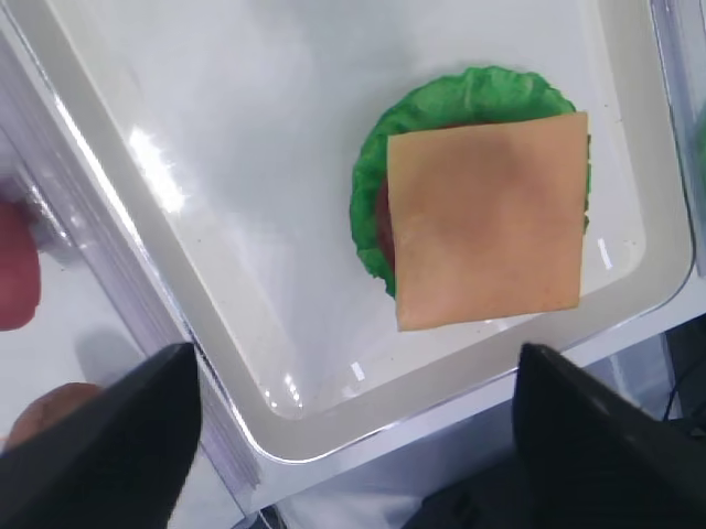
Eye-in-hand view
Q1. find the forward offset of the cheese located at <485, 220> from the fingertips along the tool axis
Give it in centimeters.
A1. 11.8

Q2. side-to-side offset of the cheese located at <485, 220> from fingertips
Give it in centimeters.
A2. right: 5.7

